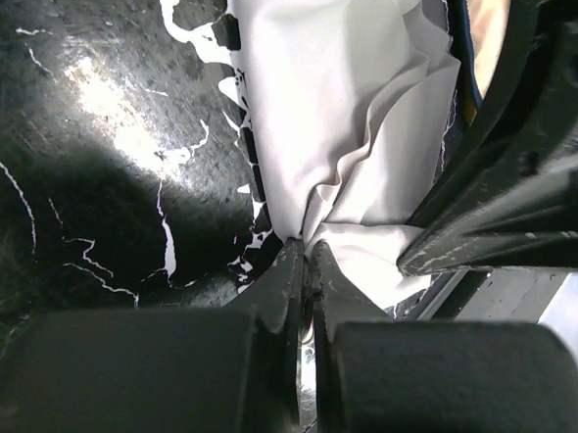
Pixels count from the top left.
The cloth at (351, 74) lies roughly 7.1 cm from the fingertips.
